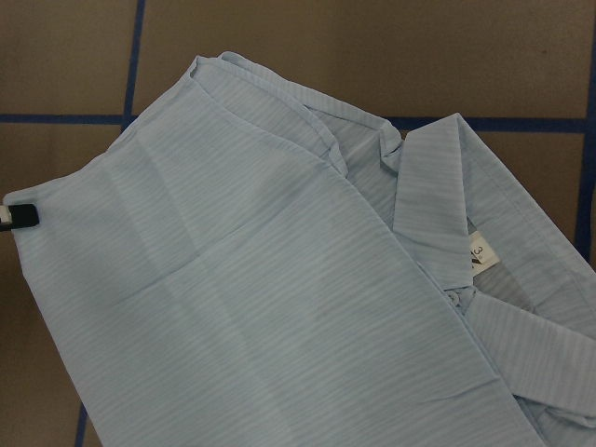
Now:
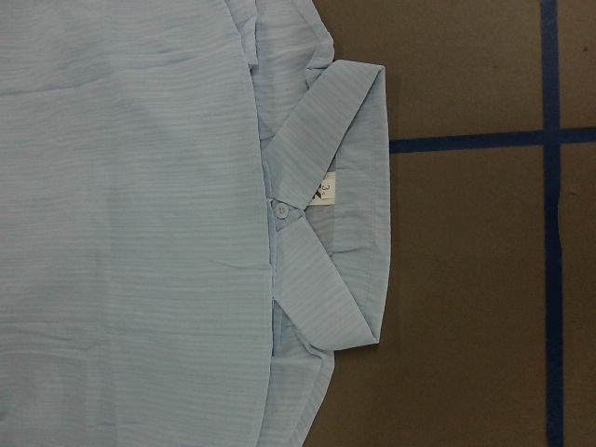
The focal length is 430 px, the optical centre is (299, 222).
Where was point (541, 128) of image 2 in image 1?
[584, 116]
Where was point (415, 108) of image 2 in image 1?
[459, 87]
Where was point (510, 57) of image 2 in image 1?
[561, 43]
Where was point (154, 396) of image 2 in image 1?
[173, 344]
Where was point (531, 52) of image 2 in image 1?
[582, 40]
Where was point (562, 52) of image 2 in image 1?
out of view
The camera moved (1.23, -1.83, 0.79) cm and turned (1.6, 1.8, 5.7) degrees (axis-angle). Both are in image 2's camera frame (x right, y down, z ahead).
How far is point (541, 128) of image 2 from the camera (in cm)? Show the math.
In image 1: (584, 116)
Lens distortion: small
With the camera's turn undone = (584, 116) rotated by (-1.6, -1.8, -5.7) degrees = (552, 104)
Disparity in y = 104 - 128 = -24 px
Pixels from centre = 104 - 222 = -118 px
Depth = (focal length * move down - pixels from centre * move ahead) / disparity = (430 * (-1.83) - (-118) * 0.79) / (-24) = (-786.9 - (-93.22)) / (-24) = -693.68 / (-24) = 28.9 cm
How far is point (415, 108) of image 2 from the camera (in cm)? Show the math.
In image 1: (459, 87)
Lens distortion: small
With the camera's turn undone = (459, 87) rotated by (-1.6, -1.8, -5.7) degrees = (429, 87)
Disparity in y = 87 - 108 = -21 px
Pixels from centre = 87 - 222 = -135 px
Depth = (focal length * move down - pixels from centre * move ahead) / disparity = (430 * (-1.83) - (-135) * 0.79) / (-21) = (-786.9 - (-106.65)) / (-21) = -680.25 / (-21) = 32.4 cm
